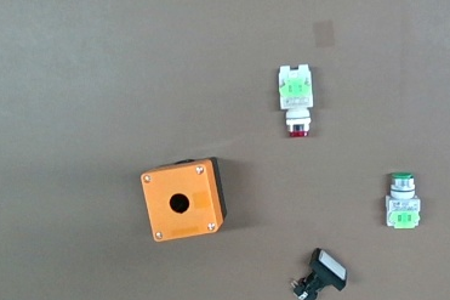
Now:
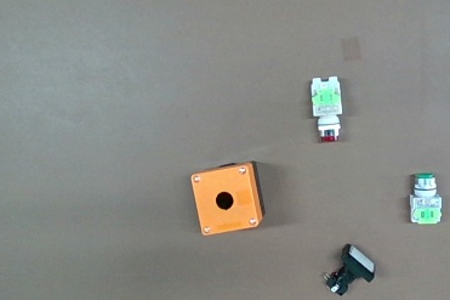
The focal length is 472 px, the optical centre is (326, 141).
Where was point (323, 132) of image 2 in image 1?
[291, 127]
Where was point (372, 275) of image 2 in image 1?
[344, 282]
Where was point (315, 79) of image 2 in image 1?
[284, 67]
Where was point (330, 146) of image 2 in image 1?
[299, 142]
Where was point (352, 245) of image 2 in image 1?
[322, 250]
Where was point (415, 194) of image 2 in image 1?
[391, 196]
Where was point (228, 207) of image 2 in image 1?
[183, 210]
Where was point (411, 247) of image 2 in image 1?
[386, 252]
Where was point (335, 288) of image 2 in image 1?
[303, 296]
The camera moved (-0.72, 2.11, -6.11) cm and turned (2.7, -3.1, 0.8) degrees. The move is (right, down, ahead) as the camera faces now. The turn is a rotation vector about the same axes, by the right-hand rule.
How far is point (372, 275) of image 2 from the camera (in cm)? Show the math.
In image 1: (344, 282)
Lens distortion: small
Without the rotation = (344, 282) rotated by (-2.7, 3.1, -0.8) degrees = (372, 307)
Parallax in y = 307 - 275 = 32 px
Pixels from centre = 307 - 141 = 166 px
Depth = (focal length × move down - pixels from centre × move ahead) / parallax = (472 × 2.11 - 166 × (-6.11)) / 32 = (995.92 - (-1014.26)) / 32 = 2010.18 / 32 = 62.8 cm
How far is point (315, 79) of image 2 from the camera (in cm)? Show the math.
In image 1: (284, 67)
Lens distortion: small
Without the rotation = (284, 67) rotated by (-2.7, 3.1, -0.8) degrees = (309, 90)
Parallax in y = 90 - 79 = 11 px
Pixels from centre = 90 - 141 = -51 px
Depth = (focal length × move down - pixels from centre × move ahead) / parallax = (472 × 2.11 - (-51) × (-6.11)) / 11 = (995.92 - 311.61) / 11 = 684.31 / 11 = 62.2 cm
